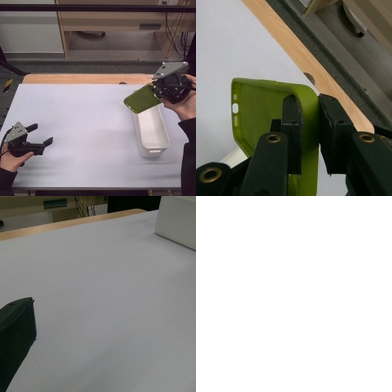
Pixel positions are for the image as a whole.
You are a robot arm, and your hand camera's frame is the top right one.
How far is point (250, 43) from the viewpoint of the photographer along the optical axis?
449mm

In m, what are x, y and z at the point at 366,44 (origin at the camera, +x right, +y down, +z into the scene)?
(0.726, -0.533, 1.838)

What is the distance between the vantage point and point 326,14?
68.99 inches

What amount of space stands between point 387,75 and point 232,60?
1731 millimetres

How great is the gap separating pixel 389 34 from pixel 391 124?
71.5cm

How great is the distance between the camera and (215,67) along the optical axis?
0.385m

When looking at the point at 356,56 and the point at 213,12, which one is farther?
the point at 356,56

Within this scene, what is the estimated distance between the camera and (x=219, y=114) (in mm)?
349

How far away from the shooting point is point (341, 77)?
1.492 m

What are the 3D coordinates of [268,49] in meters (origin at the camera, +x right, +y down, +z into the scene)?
(-0.065, -0.125, 0.467)

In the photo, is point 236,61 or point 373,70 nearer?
point 236,61

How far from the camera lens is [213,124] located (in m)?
0.336

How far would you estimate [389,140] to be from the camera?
4.664 ft

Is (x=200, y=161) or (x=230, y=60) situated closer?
(x=200, y=161)

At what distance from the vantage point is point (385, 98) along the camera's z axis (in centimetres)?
162.7

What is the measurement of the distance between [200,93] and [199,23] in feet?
0.570

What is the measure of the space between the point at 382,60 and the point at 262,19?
166.4cm
